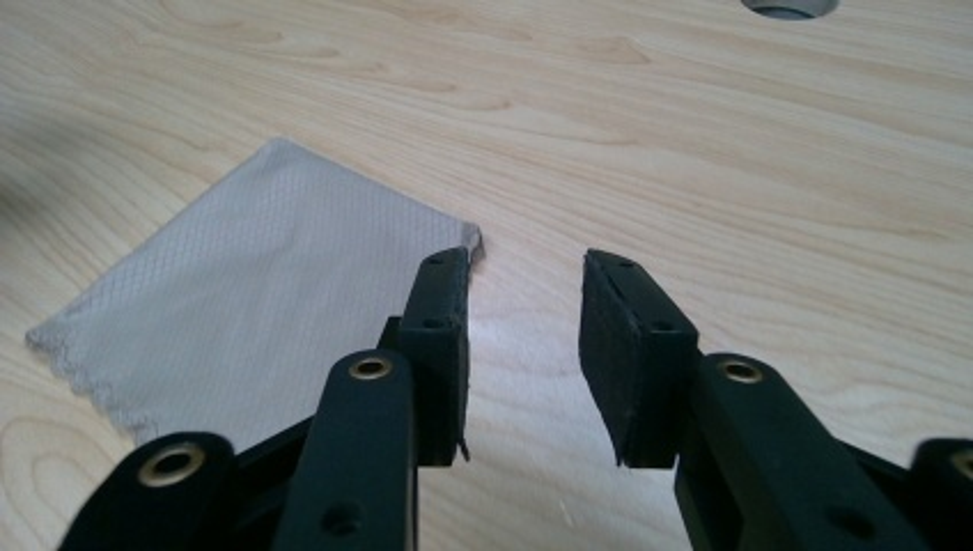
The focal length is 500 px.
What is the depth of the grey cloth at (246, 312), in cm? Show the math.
Actual size: about 12.9 cm
Edges: (112, 419), (396, 193)
Apparent size = sqrt((396 - 112)^2 + (419 - 193)^2) = 363 px
Distance from the camera = focal length * actual size / apparent size = 500 * 12.9 / 363 = 17.8 cm
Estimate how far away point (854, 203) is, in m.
0.187
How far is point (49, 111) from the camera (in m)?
0.287
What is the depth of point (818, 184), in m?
0.194
